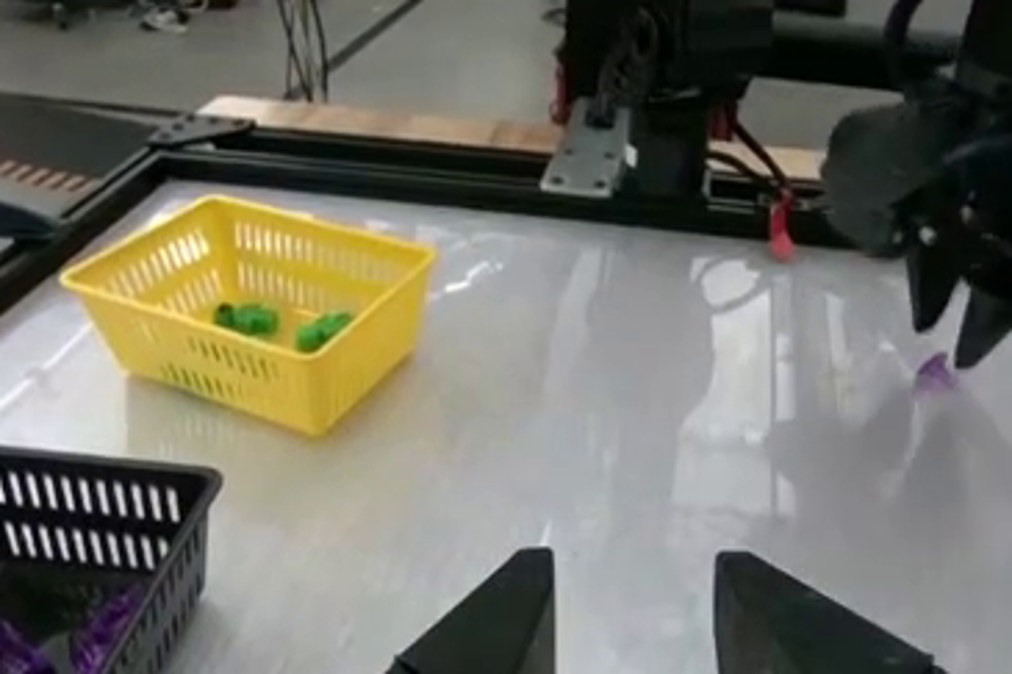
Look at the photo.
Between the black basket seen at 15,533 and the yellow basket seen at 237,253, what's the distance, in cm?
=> 21.8 centimetres.
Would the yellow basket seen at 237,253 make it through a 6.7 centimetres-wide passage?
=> No.
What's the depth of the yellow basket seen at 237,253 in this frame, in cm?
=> 51.1 centimetres.
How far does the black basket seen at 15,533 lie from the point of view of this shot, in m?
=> 0.347 metres.
